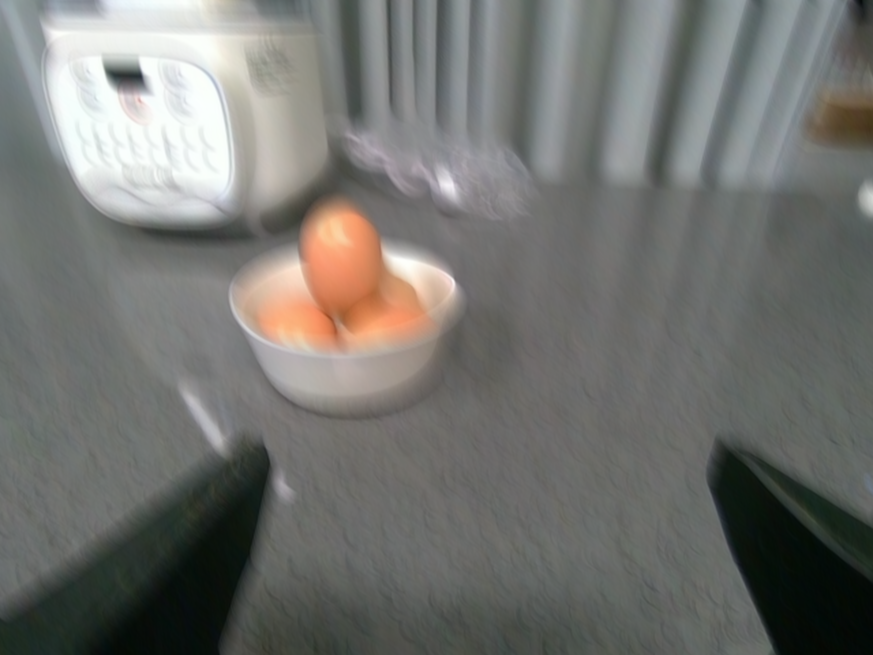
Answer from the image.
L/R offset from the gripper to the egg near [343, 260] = 5.6 centimetres left
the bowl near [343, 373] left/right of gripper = left
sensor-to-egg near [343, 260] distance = 27.1 centimetres
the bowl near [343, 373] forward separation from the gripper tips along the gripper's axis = 13.5 centimetres
